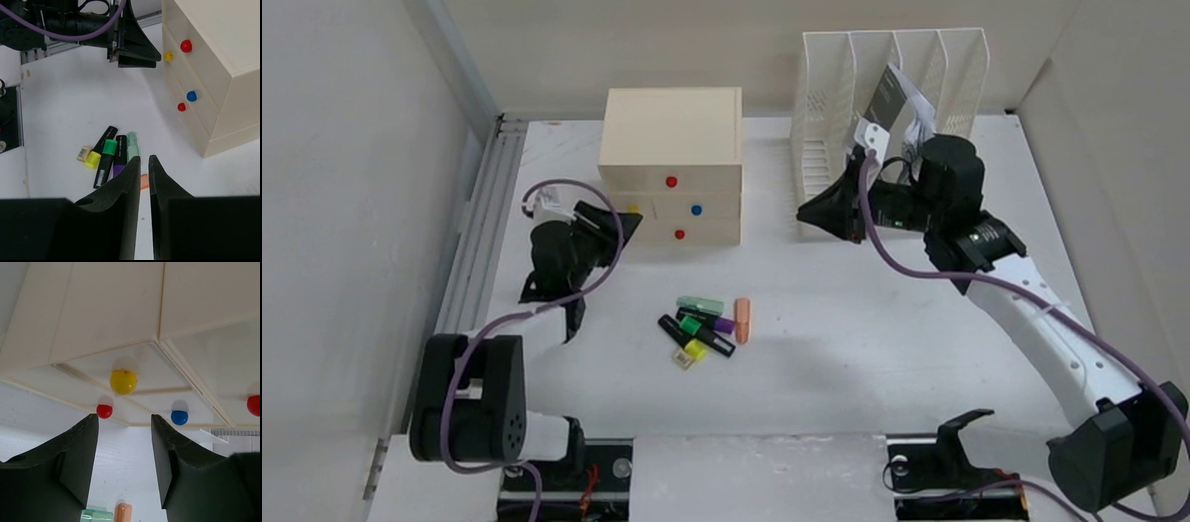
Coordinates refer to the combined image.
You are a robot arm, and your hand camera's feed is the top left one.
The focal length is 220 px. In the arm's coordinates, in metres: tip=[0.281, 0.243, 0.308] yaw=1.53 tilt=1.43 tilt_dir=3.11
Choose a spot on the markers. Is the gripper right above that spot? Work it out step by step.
Markers: at (113, 155)
Where the gripper would land: (156, 226)
Gap right in the image ≈ -0.088 m
Gap up in the image ≈ 0.135 m
Image right, in the arm's axes = (cos(yaw), sin(yaw)) = (cos(1.53), sin(1.53)) = (0.041, 0.999)
Image up, in the arm's axes = (-sin(yaw), cos(yaw)) = (-0.999, 0.041)
Move = gap right × image right + gap up × image up = -0.088 × (0.041, 0.999) + 0.135 × (-0.999, 0.041) = (-0.138, -0.082) m
Target = tip + move = (0.281, 0.243) + (-0.138, -0.082) = (0.143, 0.161) m
Length of the move = √((-0.138)² + (-0.082)²) = 0.161 m
Lined up (within 0.02 m)? 0.161 ≥ 0.02, so no
